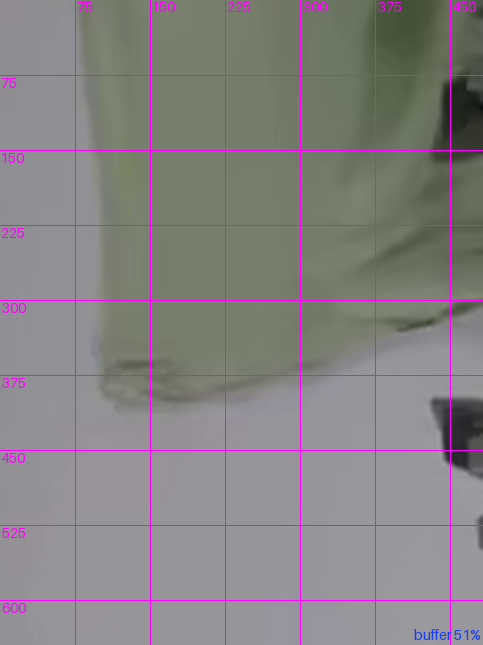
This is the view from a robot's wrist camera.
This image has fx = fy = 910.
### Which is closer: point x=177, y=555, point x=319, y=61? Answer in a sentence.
Measured from the camera, the closer of point x=177, y=555 and point x=319, y=61 is point x=319, y=61.

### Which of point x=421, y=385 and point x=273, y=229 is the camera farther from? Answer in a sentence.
Of point x=421, y=385 and point x=273, y=229, the one sitting further away is point x=273, y=229.

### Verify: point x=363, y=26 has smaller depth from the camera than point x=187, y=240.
Yes.

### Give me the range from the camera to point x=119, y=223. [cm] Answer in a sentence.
The z-distance from the camera to point x=119, y=223 is 50.0 centimeters.

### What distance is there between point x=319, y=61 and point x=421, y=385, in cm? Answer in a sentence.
Point x=319, y=61 and point x=421, y=385 are 13.9 centimeters apart.

